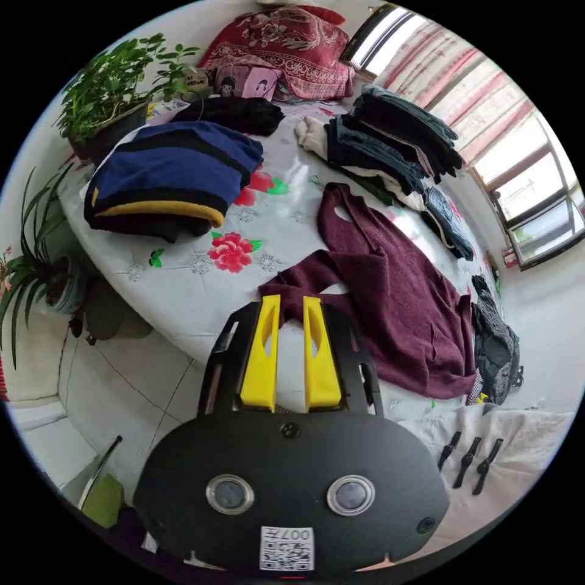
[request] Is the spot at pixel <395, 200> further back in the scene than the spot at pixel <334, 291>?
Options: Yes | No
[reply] Yes
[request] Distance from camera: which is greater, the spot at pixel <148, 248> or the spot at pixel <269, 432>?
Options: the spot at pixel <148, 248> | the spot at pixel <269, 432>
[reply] the spot at pixel <148, 248>
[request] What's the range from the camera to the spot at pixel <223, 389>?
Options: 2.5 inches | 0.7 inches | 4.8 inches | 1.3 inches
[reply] 2.5 inches
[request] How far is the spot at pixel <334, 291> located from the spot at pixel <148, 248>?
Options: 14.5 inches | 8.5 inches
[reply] 14.5 inches
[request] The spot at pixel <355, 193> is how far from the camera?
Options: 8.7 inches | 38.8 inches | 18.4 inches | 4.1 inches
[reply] 18.4 inches
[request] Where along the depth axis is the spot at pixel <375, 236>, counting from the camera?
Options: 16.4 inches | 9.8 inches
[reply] 16.4 inches
